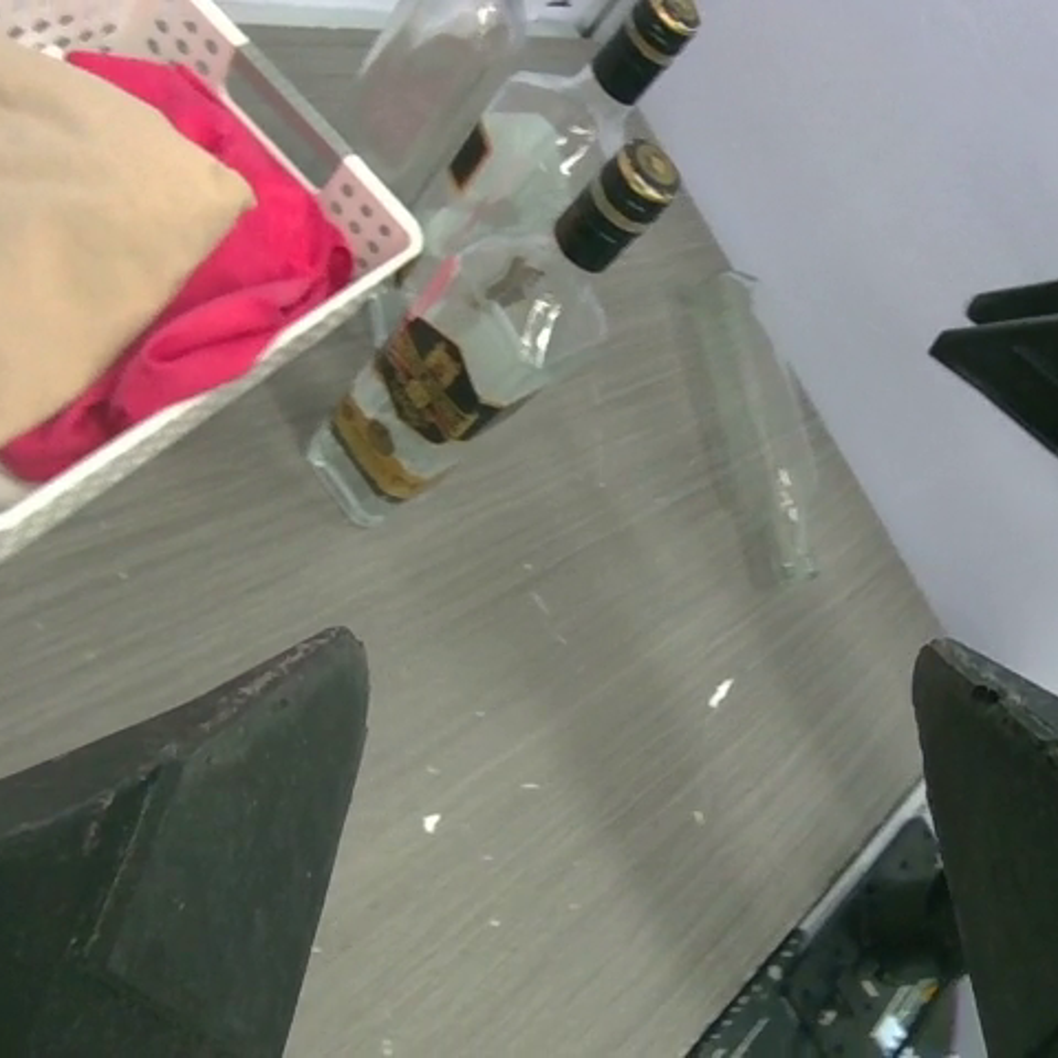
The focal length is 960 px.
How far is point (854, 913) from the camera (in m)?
0.649
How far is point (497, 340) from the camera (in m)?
0.412
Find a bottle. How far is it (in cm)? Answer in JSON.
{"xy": [499, 329], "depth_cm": 41.0}
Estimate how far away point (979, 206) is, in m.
0.747
